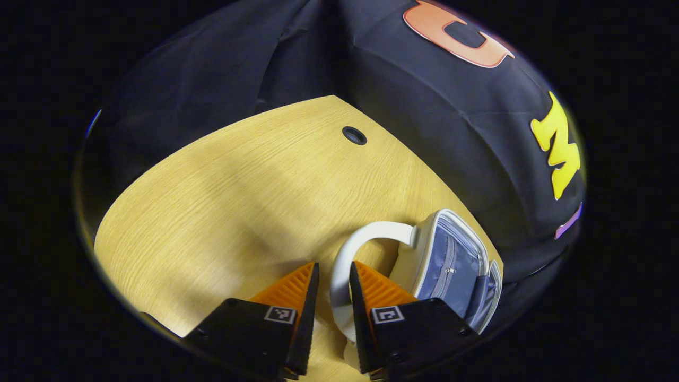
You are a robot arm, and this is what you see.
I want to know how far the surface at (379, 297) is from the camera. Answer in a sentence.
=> The surface at (379, 297) appears at a camera distance of 8.4 centimeters.
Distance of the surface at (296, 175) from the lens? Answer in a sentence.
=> The camera is separated from the surface at (296, 175) by 20.0 centimeters.
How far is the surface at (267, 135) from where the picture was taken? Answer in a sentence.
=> From the lens, the surface at (267, 135) is about 20.9 centimeters away.
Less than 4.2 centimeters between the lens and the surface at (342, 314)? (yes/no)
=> No.
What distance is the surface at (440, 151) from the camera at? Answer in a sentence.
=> From where the picture was taken, the surface at (440, 151) is about 38.2 centimeters away.
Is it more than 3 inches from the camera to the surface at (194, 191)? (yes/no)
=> Yes.
